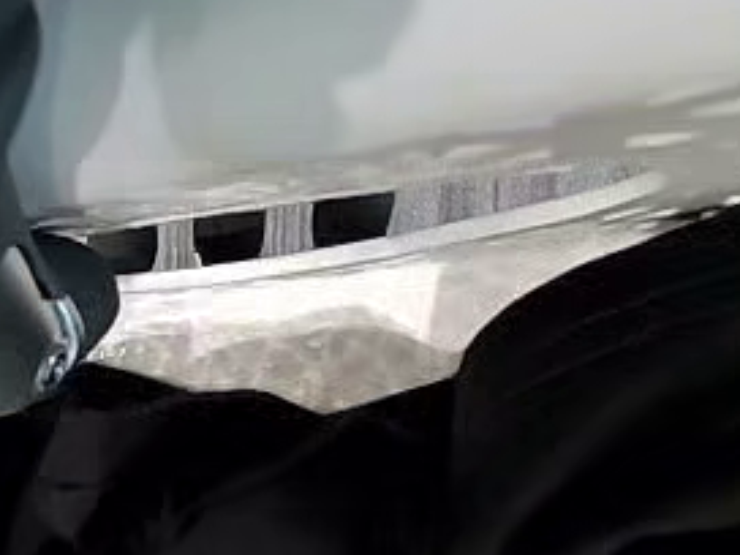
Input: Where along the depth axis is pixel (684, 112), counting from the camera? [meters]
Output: I'd say 0.073 m.
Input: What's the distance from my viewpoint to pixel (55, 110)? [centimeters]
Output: Looks like 6.5 cm.
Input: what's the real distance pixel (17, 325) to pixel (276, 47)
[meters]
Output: I'd say 0.037 m.
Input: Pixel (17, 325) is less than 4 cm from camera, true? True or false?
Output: false
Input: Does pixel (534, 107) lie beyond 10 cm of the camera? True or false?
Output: false
